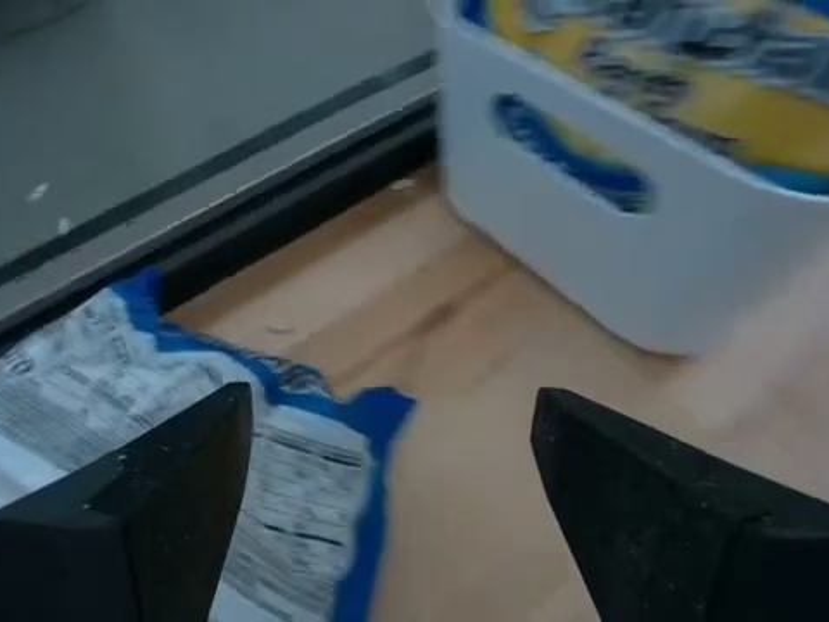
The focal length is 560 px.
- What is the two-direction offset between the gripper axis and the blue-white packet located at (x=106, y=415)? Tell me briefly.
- The offset is 7cm to the left and 2cm down.
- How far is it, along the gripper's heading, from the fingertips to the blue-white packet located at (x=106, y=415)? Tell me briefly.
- 3cm forward.
